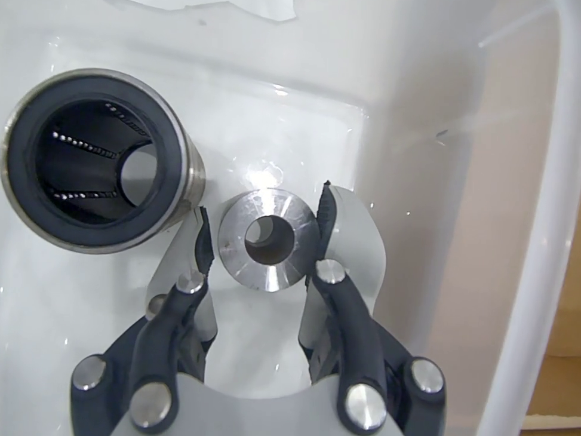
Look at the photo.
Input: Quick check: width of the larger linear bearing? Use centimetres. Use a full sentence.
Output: The larger linear bearing has a width of 5.1 centimetres.
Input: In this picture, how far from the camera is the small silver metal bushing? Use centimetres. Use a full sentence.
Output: The small silver metal bushing appears at a camera distance of 10.3 centimetres.
